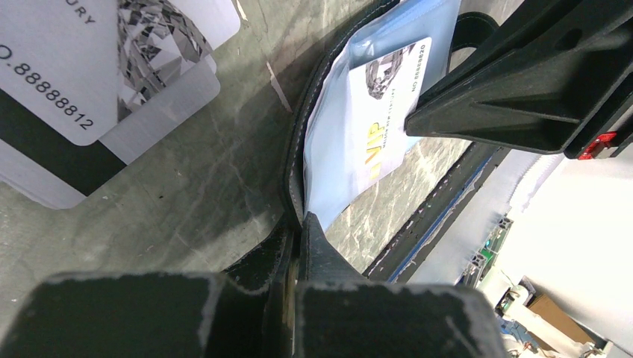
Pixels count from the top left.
Query: Checking: how far is the spot at pixel (390,165) from my camera right now? (in inches)
Result: 8.0 inches.
Query: What's the camera depth reading for the spot at pixel (603,98)? (in inches)
Result: 5.4 inches.
Query: From where the camera stands, is the spot at pixel (165,196) or the spot at pixel (92,174) closer?
Result: The spot at pixel (92,174).
Query: Which is further off, the spot at pixel (504,293) or the spot at pixel (345,86)?
Result: The spot at pixel (504,293).
